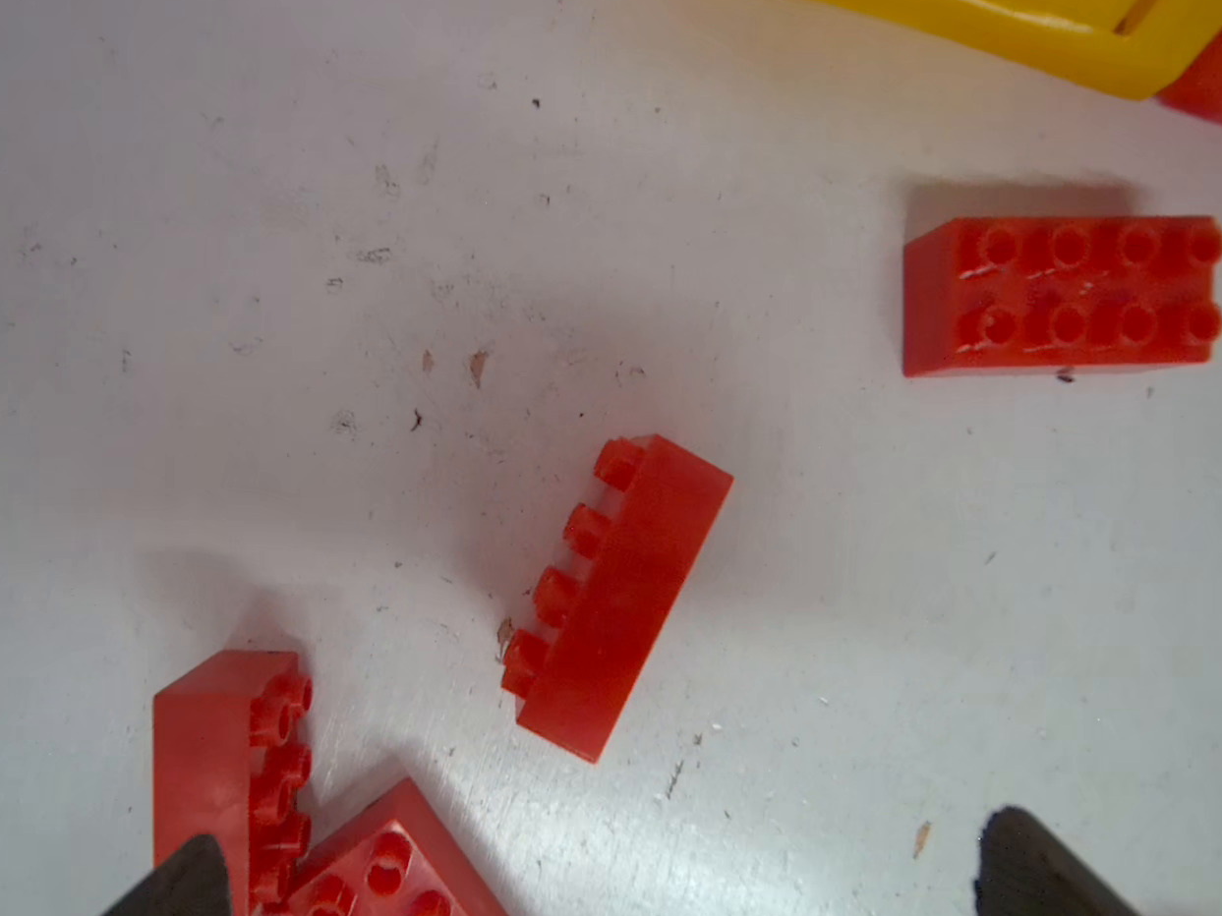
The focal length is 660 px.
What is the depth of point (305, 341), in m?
0.161
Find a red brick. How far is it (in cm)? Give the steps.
Position in the image: (620, 596)
Endpoints: (537, 734), (678, 445)
Apparent size = √((678 − 537)² + (734 − 445)²) = 322 px
True size ≈ 6.4 cm
Depth = focal length × true size / apparent size = 660 × 6.4 / 322 = 13.1 cm
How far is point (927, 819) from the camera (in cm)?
17.6
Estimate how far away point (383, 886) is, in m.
0.149
